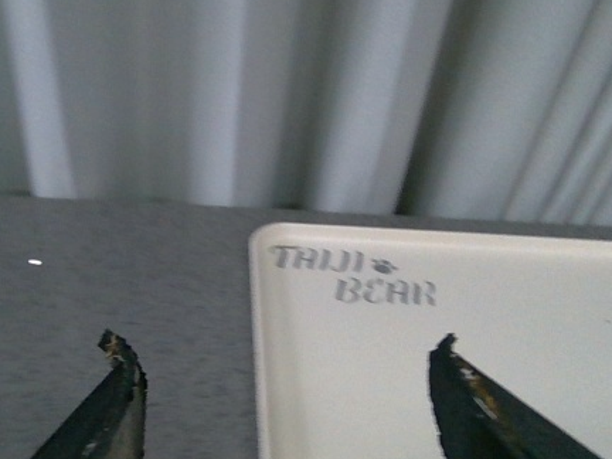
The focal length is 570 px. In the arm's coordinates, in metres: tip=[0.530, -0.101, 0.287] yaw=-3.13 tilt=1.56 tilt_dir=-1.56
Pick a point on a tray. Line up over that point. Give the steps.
Tray: pixel (332, 359)
Going straight down, the gripper lands: below the image
Gap right in the image ~ 0.084 m
Gap up in the image ~ 0.217 m
Image right, in the arm's axes = (cos(yaw), sin(yaw)) = (cos(-3.13), sin(-3.13)) = (-1.000, -0.012)
Image up, in the arm's axes = (-sin(yaw), cos(yaw)) = (0.012, -1.000)
Move = gap right * image right + gap up * image up = 0.084 * (-1.000, -0.012) + 0.217 * (0.012, -1.000) = (-0.081, -0.218) m
New position = tip + move = (0.530, -0.101) + (-0.081, -0.218) = (0.449, -0.319) m
Distance to move = sqrt((-0.081)**2 + (-0.218)**2) = 0.233 m
Lined up before the move (within 0.02 m)? 0.233 >= 0.02, so no
